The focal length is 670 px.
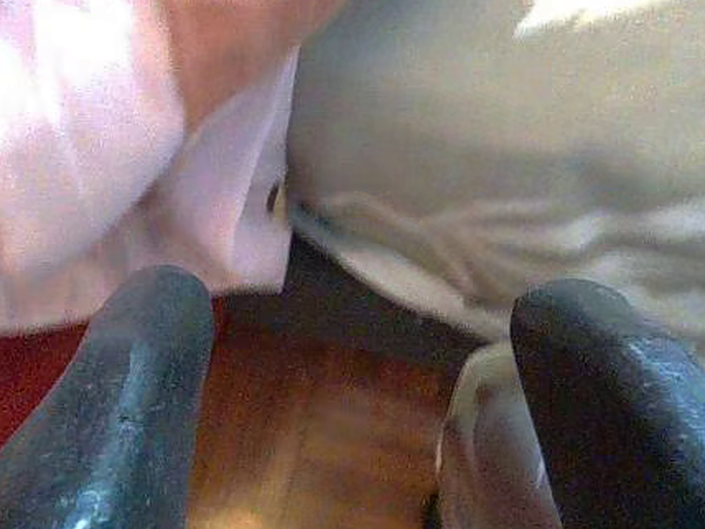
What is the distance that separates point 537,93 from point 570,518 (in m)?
0.136

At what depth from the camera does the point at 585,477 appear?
0.082 metres

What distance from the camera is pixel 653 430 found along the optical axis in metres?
0.068

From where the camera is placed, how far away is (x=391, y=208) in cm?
25.6

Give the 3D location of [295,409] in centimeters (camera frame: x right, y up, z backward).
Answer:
(-4.9, -12.3, -55.7)

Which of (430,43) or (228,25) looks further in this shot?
(430,43)

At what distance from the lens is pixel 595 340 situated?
0.272ft

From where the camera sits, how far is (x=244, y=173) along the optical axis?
201 mm

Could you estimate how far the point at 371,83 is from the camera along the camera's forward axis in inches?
7.87

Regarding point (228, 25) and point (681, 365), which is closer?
point (681, 365)

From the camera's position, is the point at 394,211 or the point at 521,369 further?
the point at 394,211

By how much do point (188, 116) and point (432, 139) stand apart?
9.0 centimetres

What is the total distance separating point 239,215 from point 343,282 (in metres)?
0.141

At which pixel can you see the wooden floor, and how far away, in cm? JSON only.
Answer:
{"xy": [282, 500], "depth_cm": 53.8}

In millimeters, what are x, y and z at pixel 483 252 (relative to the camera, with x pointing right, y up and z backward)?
(50, 4, -261)

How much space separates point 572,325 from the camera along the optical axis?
9.0 centimetres

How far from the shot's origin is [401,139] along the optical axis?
21.5 centimetres

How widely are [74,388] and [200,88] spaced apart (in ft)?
0.300
